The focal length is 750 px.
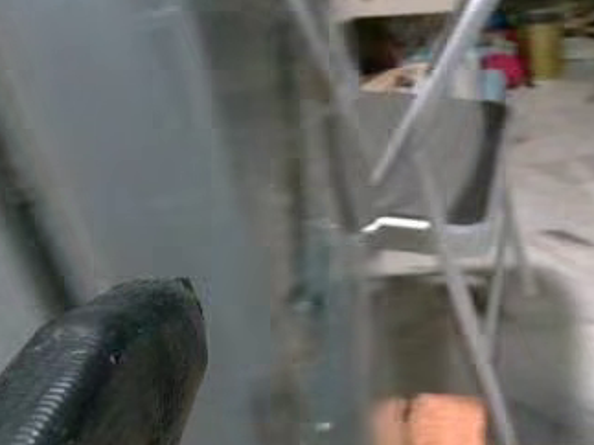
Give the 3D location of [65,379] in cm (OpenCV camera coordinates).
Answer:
(-2.1, 1.4, 7.1)

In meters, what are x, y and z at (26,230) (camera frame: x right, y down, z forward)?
(-0.052, 0.002, 0.155)

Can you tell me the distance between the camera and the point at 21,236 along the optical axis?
0.155 meters

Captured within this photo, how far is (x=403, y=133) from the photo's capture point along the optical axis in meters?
0.808

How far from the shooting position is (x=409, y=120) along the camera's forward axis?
2.622ft

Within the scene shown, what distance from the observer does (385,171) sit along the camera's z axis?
0.835 meters

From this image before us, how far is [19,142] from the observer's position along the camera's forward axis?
0.150 metres

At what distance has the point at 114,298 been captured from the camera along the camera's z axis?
9.0 cm

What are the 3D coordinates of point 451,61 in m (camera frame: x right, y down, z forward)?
(0.156, -0.162, 0.757)

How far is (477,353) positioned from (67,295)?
0.826 m

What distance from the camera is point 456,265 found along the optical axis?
2.860 ft

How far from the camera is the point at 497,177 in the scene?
37.57 inches

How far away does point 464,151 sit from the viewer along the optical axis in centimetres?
100.4
